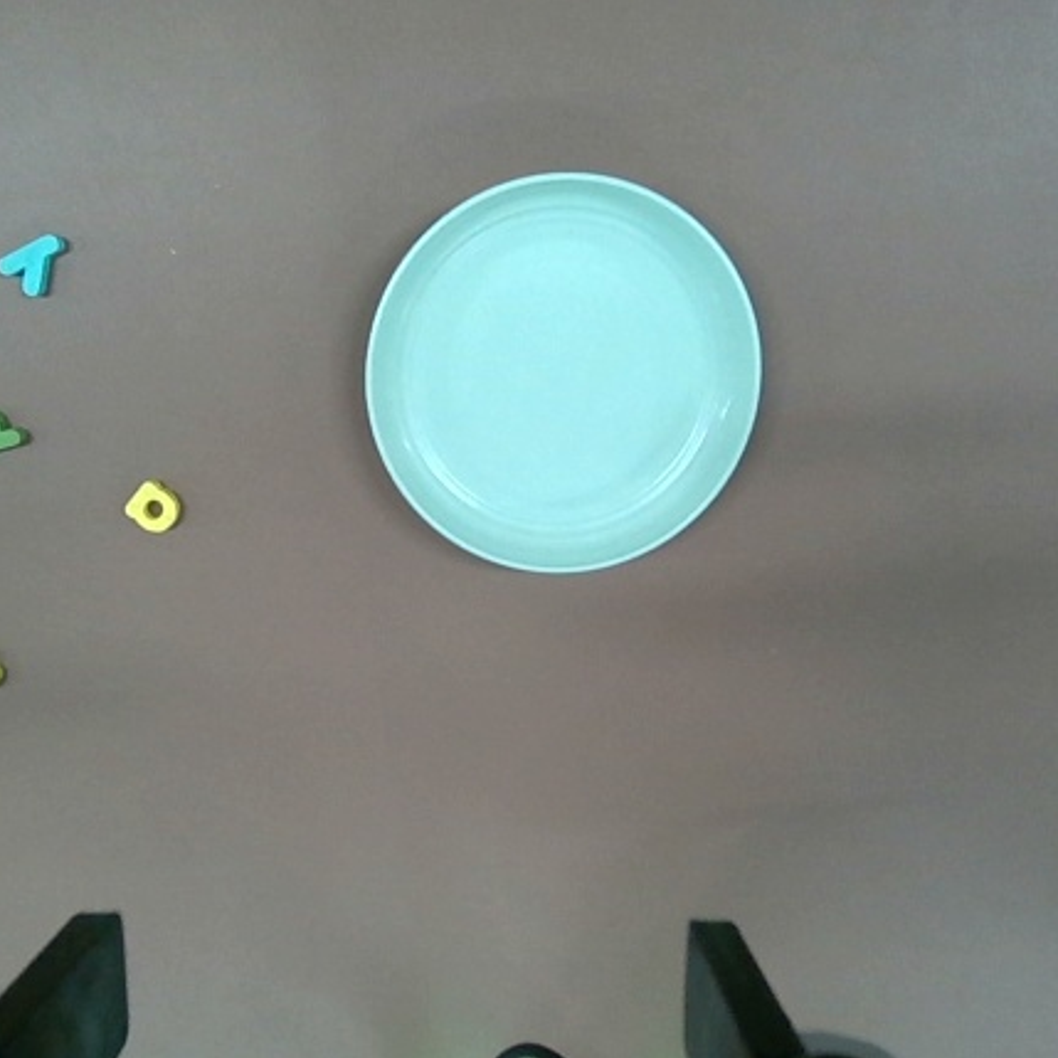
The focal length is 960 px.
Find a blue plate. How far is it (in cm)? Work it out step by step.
Location: (565, 348)
Edges: (563, 173), (563, 570)
Size in the image = 570 - 173 = 397 px
Actual size ≈ 19.9 cm
Distance = focal length · actual size / size in the image = 960 · 19.9 / 397 = 48.1 cm
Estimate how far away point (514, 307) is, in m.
0.48
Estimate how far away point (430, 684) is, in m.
0.56
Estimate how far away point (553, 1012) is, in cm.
65.1
